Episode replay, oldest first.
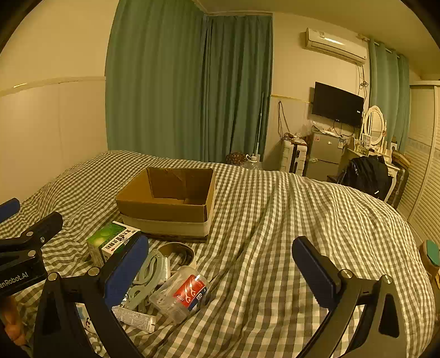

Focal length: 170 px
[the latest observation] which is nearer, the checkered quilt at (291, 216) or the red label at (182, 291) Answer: the red label
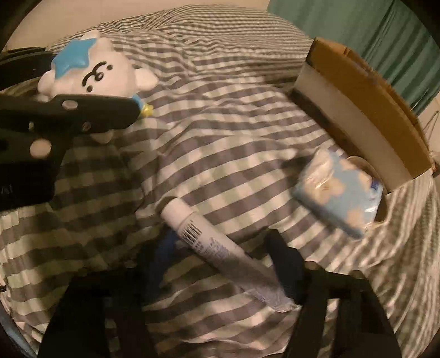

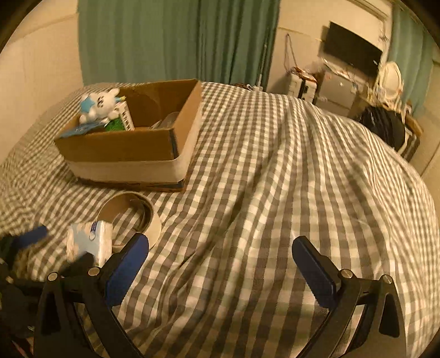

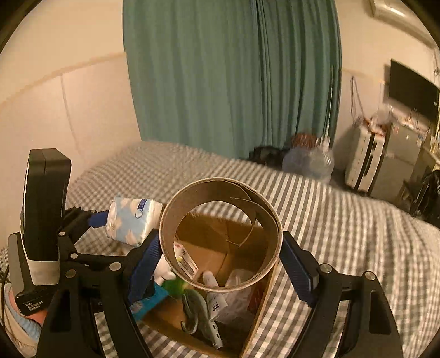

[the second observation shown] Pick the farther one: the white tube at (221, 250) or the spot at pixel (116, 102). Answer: the white tube at (221, 250)
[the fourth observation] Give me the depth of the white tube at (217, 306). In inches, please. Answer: about 6.8 inches
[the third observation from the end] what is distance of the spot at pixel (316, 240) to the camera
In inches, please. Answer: about 4.3 inches
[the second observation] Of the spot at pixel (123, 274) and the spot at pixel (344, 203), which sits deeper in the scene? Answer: the spot at pixel (344, 203)
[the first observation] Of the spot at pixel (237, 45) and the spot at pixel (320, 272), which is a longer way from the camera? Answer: the spot at pixel (237, 45)
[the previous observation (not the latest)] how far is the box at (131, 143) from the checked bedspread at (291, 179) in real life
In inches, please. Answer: about 7.5 inches
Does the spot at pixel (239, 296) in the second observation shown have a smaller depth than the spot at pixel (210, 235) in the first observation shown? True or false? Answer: true
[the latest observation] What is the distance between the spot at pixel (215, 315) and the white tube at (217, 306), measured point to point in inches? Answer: about 0.4 inches
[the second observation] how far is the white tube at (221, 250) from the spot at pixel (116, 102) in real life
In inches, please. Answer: about 3.7 inches
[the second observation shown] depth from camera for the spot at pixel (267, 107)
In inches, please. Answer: about 7.0 inches
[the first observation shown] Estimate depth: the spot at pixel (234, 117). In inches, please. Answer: about 88.0 inches
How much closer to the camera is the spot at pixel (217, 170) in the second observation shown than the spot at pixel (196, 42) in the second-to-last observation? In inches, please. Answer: 56.6 inches
